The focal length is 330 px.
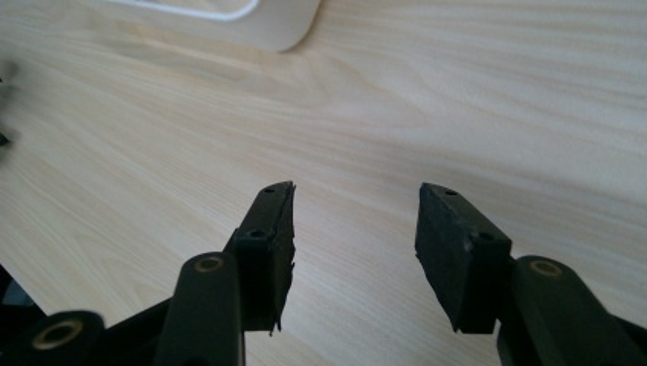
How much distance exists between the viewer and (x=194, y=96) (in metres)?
0.235

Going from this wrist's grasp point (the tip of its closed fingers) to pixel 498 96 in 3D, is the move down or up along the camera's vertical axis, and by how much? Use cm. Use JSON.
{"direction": "up", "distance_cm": 4.6}

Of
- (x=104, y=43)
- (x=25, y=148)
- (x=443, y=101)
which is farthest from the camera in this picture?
(x=25, y=148)

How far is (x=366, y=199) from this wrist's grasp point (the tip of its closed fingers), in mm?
61

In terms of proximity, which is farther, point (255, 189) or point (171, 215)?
point (171, 215)

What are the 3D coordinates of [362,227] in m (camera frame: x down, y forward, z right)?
(0.023, 0.171, 0.020)

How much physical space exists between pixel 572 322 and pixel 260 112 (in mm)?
188

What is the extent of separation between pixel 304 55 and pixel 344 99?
0.041 meters

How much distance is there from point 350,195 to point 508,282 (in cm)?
11.2

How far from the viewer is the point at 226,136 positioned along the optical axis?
0.217 meters

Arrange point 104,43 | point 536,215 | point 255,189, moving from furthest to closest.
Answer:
point 104,43 → point 255,189 → point 536,215

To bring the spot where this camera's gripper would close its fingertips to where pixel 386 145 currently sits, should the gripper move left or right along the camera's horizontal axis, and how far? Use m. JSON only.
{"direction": "right", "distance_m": 0.024}

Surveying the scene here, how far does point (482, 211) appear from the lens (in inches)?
5.85

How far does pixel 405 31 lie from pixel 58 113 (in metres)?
0.319

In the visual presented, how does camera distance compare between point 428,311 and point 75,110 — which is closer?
point 428,311

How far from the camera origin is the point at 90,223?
0.868 ft

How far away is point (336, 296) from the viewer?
0.171 metres

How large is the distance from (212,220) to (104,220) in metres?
0.110

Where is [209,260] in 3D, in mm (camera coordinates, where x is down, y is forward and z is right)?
(16, 70, -24)

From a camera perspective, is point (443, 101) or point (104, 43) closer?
point (443, 101)

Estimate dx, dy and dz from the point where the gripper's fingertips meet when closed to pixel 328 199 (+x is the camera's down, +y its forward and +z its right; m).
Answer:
(0.002, 0.068, -0.006)

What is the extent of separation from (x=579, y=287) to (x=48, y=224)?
36.8cm

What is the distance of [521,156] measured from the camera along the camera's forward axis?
14.5cm

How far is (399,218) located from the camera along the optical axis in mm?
164

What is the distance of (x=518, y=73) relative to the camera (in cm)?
15.1

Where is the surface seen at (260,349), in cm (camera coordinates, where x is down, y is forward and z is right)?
(9.4, 18.5, -3.5)

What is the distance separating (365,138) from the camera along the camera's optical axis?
0.581ft
